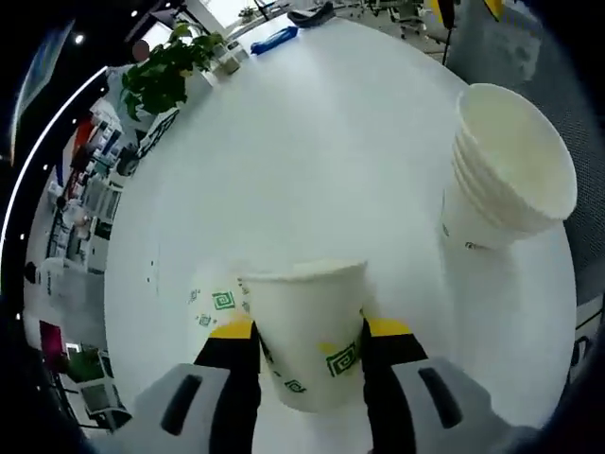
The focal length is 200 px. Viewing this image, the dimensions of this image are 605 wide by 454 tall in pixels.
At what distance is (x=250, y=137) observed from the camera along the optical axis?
276 mm

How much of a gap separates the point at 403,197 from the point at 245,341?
160 millimetres

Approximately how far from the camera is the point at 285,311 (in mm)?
77

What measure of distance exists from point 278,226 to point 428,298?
0.153 m

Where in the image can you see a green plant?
[167,68]

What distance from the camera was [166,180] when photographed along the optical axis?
1.220 feet

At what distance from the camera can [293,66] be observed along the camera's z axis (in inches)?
12.82

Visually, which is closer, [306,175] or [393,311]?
[393,311]

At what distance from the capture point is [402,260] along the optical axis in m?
0.144

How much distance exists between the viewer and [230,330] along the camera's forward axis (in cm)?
8.5

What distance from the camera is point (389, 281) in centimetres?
14.3

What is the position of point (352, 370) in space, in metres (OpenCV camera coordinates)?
(0.024, 0.075, 0.083)

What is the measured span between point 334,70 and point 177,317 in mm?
467

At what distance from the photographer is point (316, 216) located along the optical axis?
0.187 m

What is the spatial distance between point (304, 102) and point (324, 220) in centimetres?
19.4

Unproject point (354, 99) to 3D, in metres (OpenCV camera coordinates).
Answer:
(0.064, -0.168, 0.221)

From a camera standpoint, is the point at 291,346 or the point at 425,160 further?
the point at 425,160

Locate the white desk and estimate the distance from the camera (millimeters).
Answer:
(321, 160), 206 millimeters
